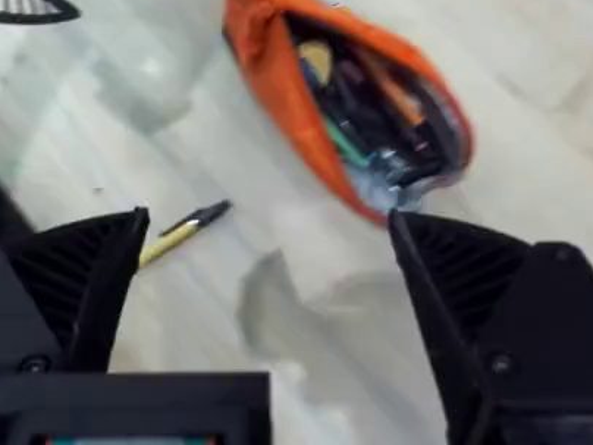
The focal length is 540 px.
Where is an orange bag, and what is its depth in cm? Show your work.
Pixel: (278, 16)
Edge pixels: (279, 124), (395, 36)
Size in pixels = √((395 - 279)² + (124 - 36)²) = 146 px
Real size ≈ 10.2 cm
Distance from the camera = focal length × real size / size in pixels = 540 × 10.2 / 146 = 37.7 cm
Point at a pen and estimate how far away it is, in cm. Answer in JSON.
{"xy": [173, 237], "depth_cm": 45.1}
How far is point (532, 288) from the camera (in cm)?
12.7
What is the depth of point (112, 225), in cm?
16.8
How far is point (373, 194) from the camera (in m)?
0.38
